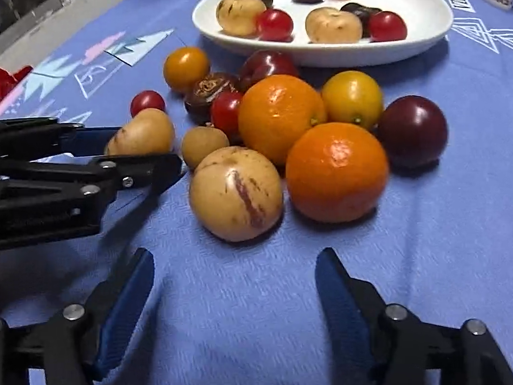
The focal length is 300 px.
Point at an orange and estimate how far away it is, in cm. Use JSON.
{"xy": [339, 164], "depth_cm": 11.0}
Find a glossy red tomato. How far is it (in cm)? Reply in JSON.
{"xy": [387, 25], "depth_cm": 18.5}
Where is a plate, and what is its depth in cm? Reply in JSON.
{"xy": [427, 14], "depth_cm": 21.6}
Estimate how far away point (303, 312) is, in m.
0.113
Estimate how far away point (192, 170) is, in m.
0.167
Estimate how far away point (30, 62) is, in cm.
104.2
